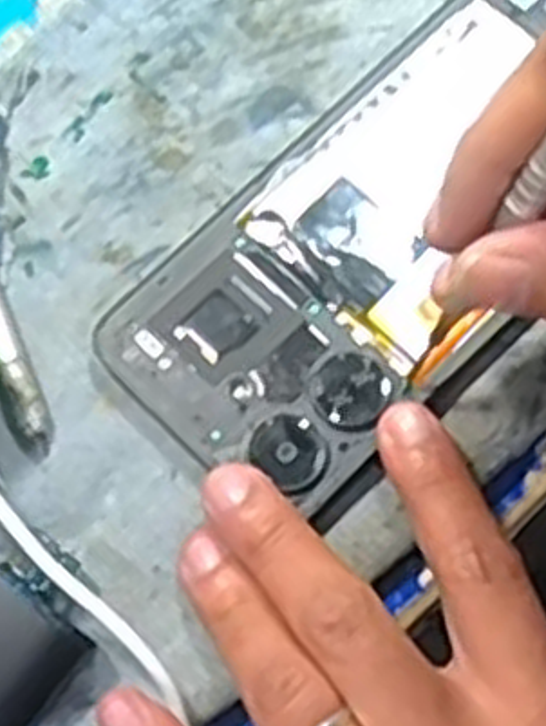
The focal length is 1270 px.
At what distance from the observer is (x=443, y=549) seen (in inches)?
11.52

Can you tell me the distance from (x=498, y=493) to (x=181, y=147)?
0.426 feet

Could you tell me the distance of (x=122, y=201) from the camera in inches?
13.85

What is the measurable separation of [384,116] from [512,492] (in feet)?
0.35

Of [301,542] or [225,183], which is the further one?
[225,183]

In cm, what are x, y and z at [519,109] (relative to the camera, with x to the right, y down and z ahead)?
(4.8, -4.9, 24.4)

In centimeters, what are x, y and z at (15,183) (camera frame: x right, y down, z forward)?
(-7.2, -5.0, 35.6)

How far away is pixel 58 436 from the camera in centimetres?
33.0

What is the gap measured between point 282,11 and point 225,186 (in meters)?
0.06

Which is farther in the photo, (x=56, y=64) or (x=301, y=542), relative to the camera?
(x=56, y=64)

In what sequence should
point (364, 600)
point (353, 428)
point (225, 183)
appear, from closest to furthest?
point (364, 600) < point (353, 428) < point (225, 183)

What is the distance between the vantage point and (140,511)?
1.052 feet

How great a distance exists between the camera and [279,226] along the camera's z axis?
0.34 m

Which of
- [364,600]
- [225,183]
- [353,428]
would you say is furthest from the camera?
[225,183]

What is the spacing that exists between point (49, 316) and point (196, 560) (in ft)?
0.27

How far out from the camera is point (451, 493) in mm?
298

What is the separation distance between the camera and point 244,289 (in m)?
0.33

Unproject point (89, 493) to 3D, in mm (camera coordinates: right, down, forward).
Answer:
(-47, 33, 323)

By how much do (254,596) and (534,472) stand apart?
0.08 m

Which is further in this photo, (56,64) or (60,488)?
(56,64)

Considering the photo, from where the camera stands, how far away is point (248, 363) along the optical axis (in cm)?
32.5

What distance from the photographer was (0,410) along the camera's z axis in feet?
1.09
